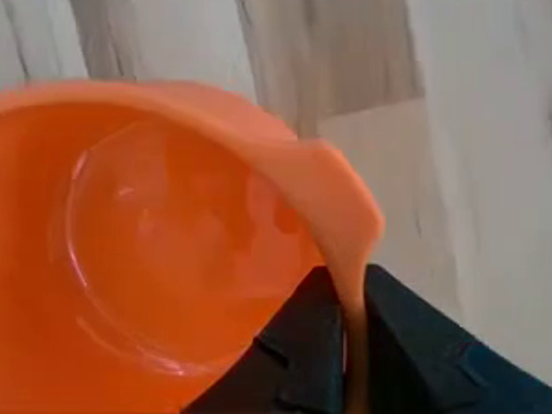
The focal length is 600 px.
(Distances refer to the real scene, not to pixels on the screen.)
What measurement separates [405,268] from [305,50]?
6.6 centimetres

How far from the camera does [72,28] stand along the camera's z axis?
0.535ft

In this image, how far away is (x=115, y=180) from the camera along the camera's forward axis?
137 mm

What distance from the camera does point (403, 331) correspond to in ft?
0.26

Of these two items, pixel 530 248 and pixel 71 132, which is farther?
pixel 530 248

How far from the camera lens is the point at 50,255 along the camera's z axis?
0.441 ft

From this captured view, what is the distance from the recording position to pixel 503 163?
0.16 m

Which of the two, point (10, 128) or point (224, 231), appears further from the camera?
point (224, 231)

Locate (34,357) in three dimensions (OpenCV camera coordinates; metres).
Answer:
(-0.050, 0.031, 0.126)

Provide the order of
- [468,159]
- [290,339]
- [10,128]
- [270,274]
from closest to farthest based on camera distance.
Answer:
[290,339]
[10,128]
[270,274]
[468,159]

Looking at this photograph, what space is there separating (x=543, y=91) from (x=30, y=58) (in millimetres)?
140

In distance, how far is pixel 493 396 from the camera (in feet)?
0.20

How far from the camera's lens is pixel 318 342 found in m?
0.07

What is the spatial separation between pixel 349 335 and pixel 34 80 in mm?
122

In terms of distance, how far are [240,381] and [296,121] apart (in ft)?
0.35

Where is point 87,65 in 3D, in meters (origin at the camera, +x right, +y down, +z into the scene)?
(-0.052, -0.039, 0.165)

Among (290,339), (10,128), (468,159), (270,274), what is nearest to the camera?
(290,339)

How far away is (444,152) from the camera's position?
16.1 cm

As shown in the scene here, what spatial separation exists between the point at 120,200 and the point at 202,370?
0.04 meters

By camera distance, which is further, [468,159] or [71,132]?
[468,159]

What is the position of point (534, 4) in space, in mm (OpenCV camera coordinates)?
(67, -53, 152)

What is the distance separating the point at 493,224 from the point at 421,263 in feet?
0.07

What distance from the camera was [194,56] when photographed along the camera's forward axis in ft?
0.53
